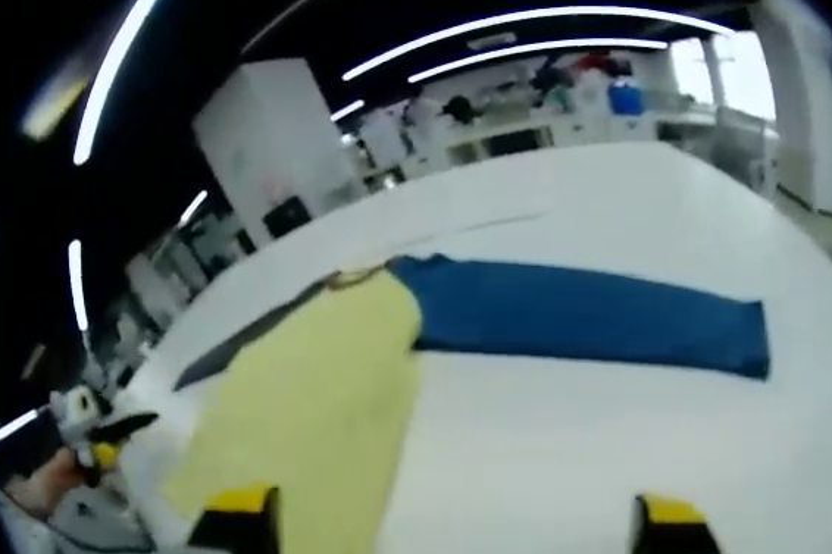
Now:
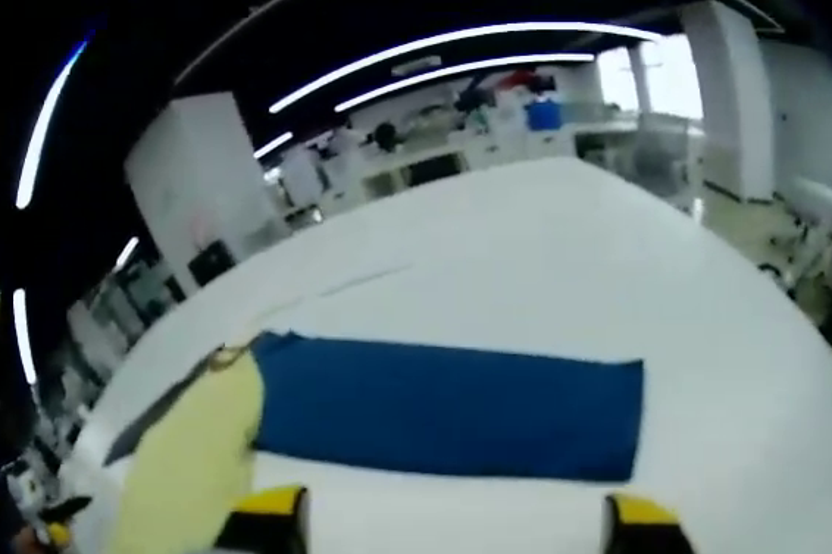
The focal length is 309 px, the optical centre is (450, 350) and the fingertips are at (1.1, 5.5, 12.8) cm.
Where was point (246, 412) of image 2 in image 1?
[406, 316]
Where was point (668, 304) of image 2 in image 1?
[768, 269]
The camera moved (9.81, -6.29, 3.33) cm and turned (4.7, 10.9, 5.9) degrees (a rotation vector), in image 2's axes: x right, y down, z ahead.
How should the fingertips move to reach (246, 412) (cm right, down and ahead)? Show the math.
Match in image 1: (406, 316)
Lens distortion: too large to triangulate
Estimated depth ≈ 26.7 cm
Right of the camera ≈ -21.4 cm
Down from the camera ≈ 6.5 cm
Offset = (right, down, depth) - fingertips = (-21.4, 6.5, 26.7) - (1.1, 5.5, 12.8) = (-22.5, 1.0, 13.9) cm
Would closing now pinch that exact spot? no
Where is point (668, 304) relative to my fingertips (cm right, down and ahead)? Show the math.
Match in image 1: (768, 269)
Lens distortion: too large to triangulate
Estimated depth ≈ 22.1 cm
Right of the camera ≈ 19.2 cm
Down from the camera ≈ -4.0 cm
Offset = (right, down, depth) - fingertips = (19.2, -4.0, 22.1) - (1.1, 5.5, 12.8) = (18.1, -9.5, 9.3) cm
Would closing now pinch that exact spot? no
